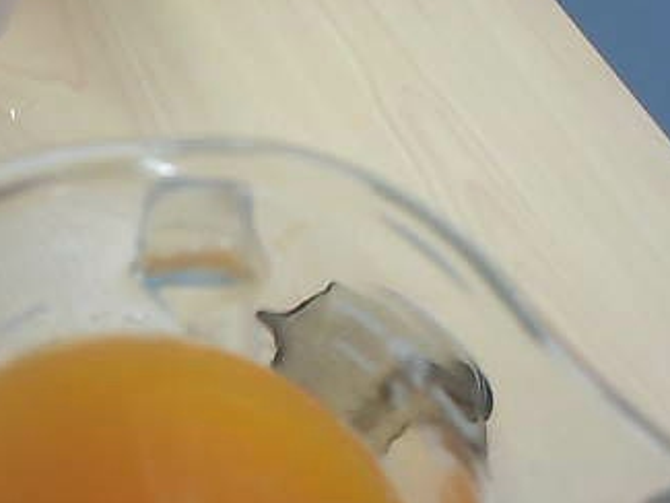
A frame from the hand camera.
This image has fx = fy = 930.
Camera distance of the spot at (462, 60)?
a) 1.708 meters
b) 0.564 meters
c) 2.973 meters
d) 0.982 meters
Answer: b
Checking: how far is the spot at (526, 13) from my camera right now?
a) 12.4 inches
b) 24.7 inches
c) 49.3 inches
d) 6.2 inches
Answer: b
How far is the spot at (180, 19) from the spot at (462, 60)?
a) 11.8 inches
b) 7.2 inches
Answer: b
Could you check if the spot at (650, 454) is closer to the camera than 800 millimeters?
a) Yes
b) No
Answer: a
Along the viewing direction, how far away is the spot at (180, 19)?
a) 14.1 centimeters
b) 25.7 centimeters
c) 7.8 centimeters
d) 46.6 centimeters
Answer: d
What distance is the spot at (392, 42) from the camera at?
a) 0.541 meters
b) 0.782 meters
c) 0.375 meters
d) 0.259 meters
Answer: a
